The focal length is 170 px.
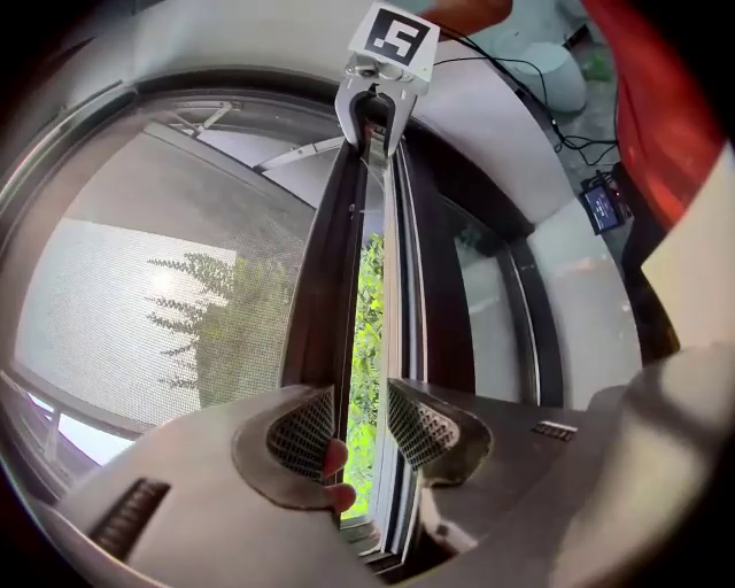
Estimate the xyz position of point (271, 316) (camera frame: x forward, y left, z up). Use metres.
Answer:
(0.403, 0.232, -0.055)

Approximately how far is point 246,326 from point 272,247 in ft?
0.73

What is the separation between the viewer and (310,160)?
39.6 centimetres

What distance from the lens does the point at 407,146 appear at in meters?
0.30

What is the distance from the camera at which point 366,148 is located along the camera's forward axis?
18.5cm

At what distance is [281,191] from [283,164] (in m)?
0.08

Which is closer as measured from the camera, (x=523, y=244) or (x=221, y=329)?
(x=221, y=329)

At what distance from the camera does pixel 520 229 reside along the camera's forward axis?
566 millimetres

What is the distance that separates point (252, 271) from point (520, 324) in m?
0.89

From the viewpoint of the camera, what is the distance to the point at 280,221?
473 mm

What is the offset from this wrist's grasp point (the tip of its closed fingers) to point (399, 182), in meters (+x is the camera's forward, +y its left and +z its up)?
(0.111, -0.042, 0.215)

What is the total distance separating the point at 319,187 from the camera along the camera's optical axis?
1.568 feet

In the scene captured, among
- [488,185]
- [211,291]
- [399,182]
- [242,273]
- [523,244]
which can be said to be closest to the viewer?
[399,182]

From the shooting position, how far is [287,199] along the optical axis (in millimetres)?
477

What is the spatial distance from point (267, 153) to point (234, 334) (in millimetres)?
482

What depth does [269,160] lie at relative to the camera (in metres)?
0.38

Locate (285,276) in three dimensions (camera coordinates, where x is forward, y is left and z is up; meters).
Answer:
(0.452, 0.218, 0.050)

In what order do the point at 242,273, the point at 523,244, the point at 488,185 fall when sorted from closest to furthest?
the point at 242,273 < the point at 488,185 < the point at 523,244

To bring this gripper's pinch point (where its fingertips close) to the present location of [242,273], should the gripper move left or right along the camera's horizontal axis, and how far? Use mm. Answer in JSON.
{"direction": "left", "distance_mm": 302}

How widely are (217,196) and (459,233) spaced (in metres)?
0.82

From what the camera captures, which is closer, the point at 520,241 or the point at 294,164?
the point at 294,164

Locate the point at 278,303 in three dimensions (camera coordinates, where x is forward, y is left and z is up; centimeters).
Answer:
(42.3, 22.3, -2.4)

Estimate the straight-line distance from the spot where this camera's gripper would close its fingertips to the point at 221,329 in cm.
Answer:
38.0

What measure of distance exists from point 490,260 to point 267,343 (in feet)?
2.96

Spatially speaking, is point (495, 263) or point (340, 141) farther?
point (495, 263)

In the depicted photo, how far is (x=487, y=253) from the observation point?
687mm
